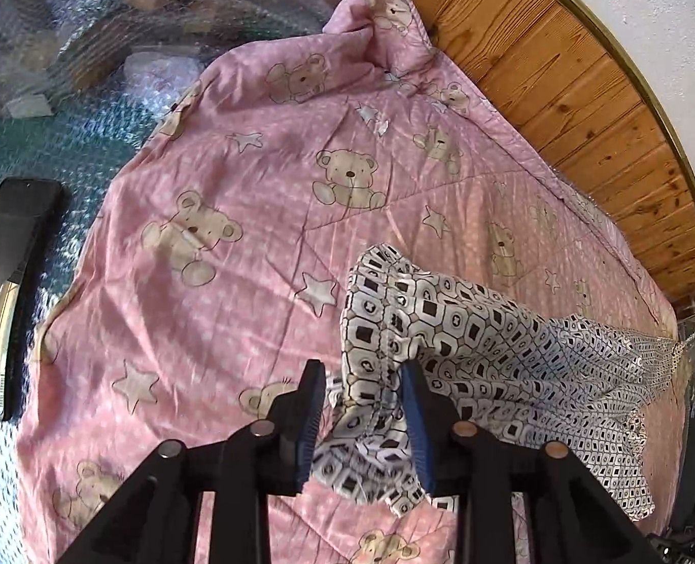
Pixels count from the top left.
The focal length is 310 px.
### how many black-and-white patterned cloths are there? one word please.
one

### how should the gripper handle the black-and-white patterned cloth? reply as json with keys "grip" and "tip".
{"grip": "gently pinch a bunched fold between the fingers", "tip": "lift slowly so it doesn't drag the fabric underneath along"}

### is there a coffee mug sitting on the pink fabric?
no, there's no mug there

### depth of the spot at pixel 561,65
23.5 cm

